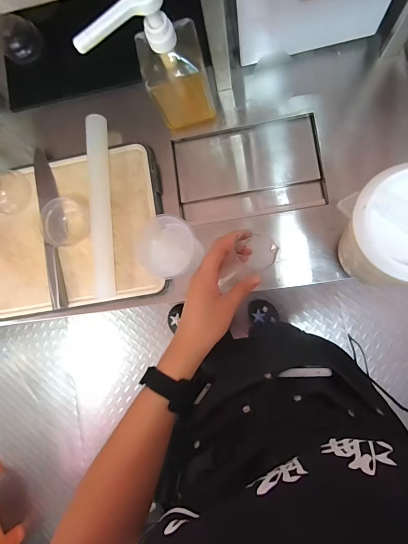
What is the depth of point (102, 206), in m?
0.605
